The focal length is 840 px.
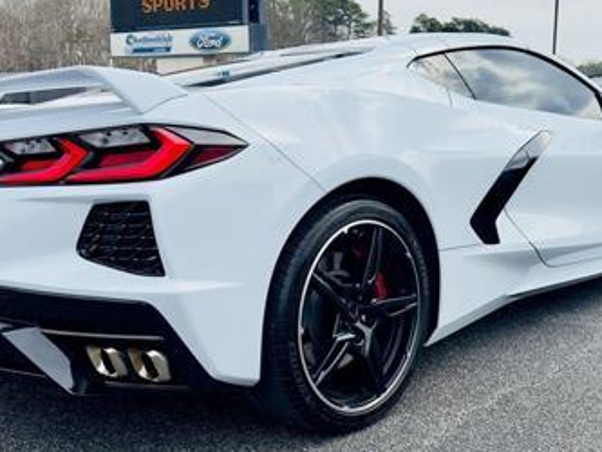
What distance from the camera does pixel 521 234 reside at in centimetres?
339

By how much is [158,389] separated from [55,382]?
29 centimetres

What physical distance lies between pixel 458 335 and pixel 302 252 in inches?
61.5

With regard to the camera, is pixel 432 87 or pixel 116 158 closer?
pixel 116 158

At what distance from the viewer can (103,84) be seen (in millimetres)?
2224

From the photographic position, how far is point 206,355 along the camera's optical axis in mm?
2248

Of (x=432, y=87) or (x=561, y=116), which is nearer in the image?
(x=432, y=87)

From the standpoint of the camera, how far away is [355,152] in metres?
2.64

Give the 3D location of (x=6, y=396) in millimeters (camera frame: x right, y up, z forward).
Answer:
(-1101, -640, 3151)

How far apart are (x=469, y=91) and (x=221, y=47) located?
19.2 m

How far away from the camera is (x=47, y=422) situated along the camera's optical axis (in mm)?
2885

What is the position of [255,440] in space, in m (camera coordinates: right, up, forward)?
(-0.14, -0.69, 2.68)

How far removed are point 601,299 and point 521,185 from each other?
132 cm

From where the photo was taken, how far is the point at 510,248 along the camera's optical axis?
3.32m

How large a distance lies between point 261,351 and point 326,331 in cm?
34

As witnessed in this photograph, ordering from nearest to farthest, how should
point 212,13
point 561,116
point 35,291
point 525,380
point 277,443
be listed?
point 35,291
point 277,443
point 525,380
point 561,116
point 212,13

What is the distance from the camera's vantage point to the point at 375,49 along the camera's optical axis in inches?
124

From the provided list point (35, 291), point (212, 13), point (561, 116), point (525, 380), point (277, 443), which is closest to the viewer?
point (35, 291)

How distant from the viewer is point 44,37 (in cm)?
4656

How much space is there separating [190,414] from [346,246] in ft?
2.63

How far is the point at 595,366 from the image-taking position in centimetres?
332

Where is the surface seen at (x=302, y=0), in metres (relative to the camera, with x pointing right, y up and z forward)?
(0.12, 12.72, 48.04)

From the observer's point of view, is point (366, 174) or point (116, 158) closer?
point (116, 158)
